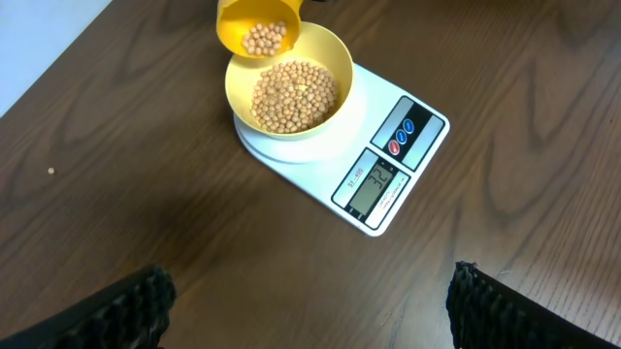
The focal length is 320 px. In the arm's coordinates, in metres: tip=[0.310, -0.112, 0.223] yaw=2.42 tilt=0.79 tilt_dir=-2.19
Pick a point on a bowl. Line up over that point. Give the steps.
Bowl: at (340, 58)
Spot straight below the gripper: (334, 283)
Error right in the picture: about 0.010 m
Error up in the picture: about 0.205 m
Picture right, in the arm's axes = (cos(yaw), sin(yaw)) = (cos(2.42), sin(2.42)) = (-0.751, 0.661)
Picture up, in the arm's axes = (-sin(yaw), cos(yaw)) = (-0.661, -0.751)
Move = error right * picture right + error up * picture up = 0.010 * (-0.751, 0.661) + 0.205 * (-0.661, -0.751) = (-0.143, -0.147) m
Goal = tip + move = (0.310, -0.112) + (-0.143, -0.147) = (0.167, -0.259) m
Length of the move = sqrt((-0.143)^2 + (-0.147)^2) = 0.205 m
Lined up already (within 0.02 m)? 0.205 >= 0.02, so no
